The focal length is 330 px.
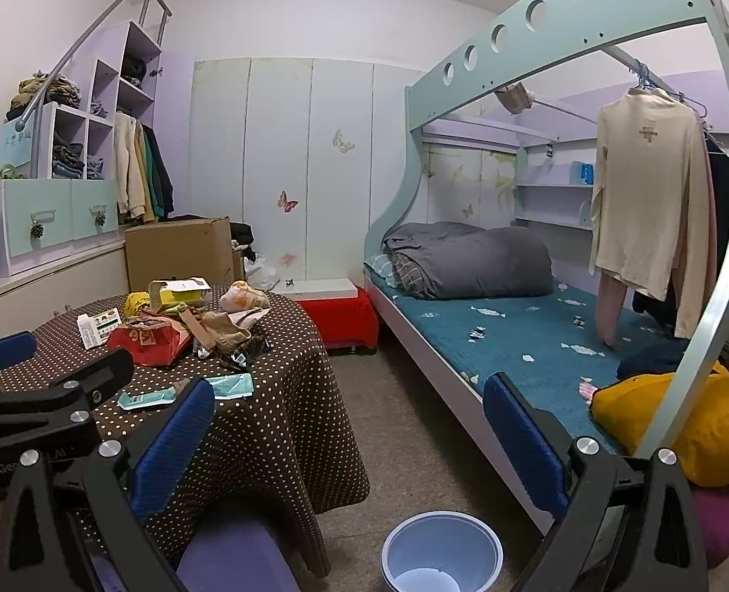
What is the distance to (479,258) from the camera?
1597 mm

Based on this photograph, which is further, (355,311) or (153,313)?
(355,311)

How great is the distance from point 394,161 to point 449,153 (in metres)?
0.406

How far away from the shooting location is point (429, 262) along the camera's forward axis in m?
1.574

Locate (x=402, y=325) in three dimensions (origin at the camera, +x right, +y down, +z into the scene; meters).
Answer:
(0.168, 0.131, 1.472)

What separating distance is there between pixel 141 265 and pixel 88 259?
0.311 m

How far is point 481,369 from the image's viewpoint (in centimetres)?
92.6

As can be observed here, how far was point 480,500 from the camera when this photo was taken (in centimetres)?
90.0

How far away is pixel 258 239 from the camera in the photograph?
197.4 cm

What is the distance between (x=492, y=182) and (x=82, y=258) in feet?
8.033

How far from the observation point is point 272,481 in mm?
376

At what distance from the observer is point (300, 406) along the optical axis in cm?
48.4

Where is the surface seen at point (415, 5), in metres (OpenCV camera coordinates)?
(0.407, -2.099, 1.708)

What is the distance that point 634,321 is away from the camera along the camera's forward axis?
119.8cm

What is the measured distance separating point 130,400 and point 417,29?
2.571 metres

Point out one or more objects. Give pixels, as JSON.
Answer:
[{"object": "bin", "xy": [441, 566]}, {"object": "table", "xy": [287, 410]}]

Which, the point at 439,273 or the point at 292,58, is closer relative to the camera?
the point at 439,273

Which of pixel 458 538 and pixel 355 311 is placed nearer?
pixel 458 538
